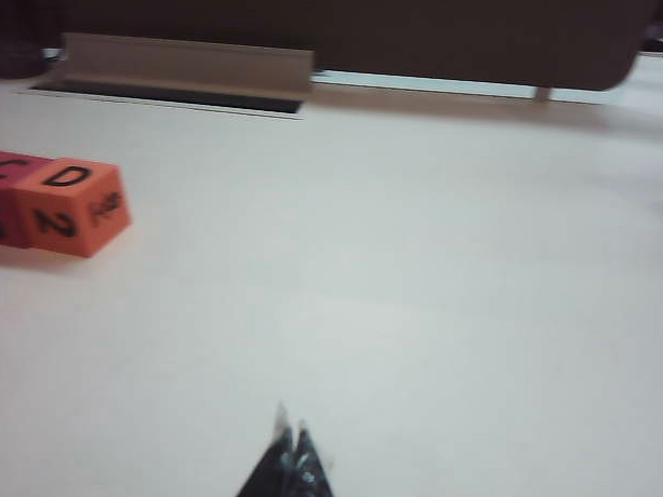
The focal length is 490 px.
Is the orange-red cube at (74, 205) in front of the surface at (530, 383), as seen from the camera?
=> no
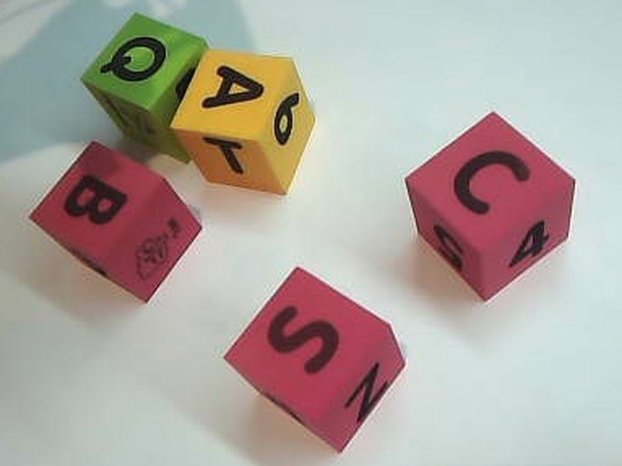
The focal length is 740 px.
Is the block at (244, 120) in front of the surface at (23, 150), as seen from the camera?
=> yes
